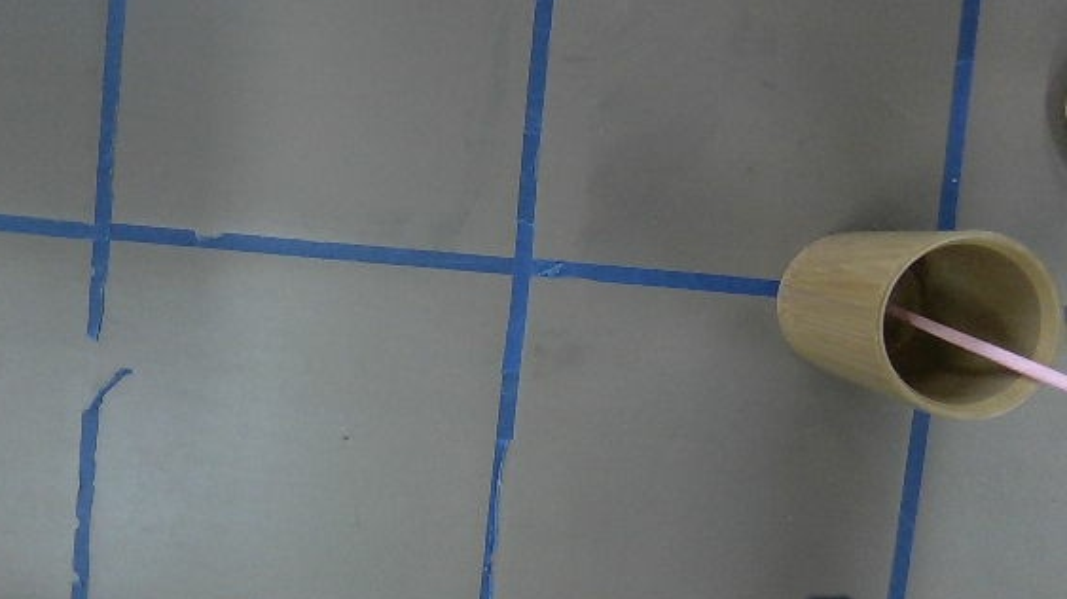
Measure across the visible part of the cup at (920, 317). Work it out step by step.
Physical size ≈ 7.8 cm
Endpoints: (920, 232), (920, 408)
Size in pixels = 408 − 232 = 176 px
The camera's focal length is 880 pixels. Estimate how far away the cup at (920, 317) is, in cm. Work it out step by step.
Distance = focal length × physical size ÷ size in pixels = 880 × 7.8 ÷ 176 = 39.0 cm
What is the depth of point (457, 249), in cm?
50.5
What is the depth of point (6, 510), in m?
0.53
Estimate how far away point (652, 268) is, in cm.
50.3
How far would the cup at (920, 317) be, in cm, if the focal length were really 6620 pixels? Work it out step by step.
Distance = focal length × physical size ÷ size in pixels = 6620 × 7.8 ÷ 176 = 293.4 cm
